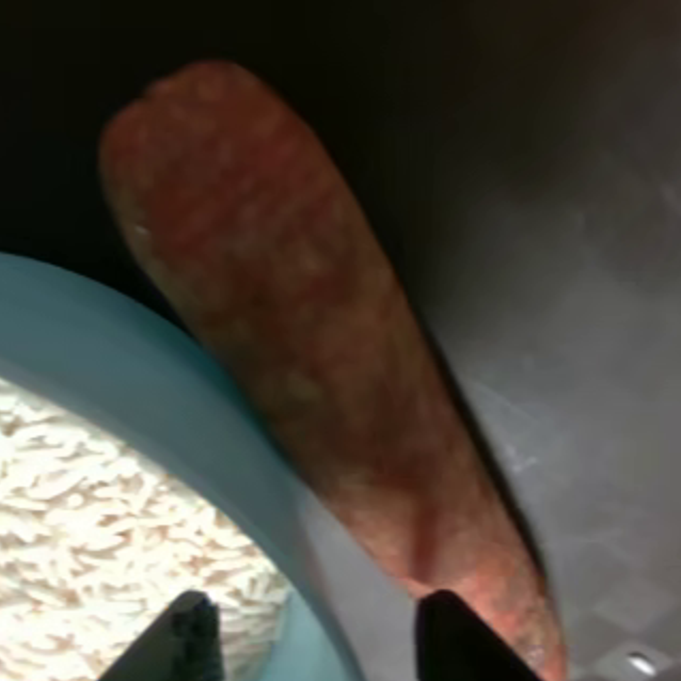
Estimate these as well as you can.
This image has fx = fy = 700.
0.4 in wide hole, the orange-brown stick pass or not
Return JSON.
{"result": false}

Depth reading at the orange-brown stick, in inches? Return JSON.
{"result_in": 2.9}

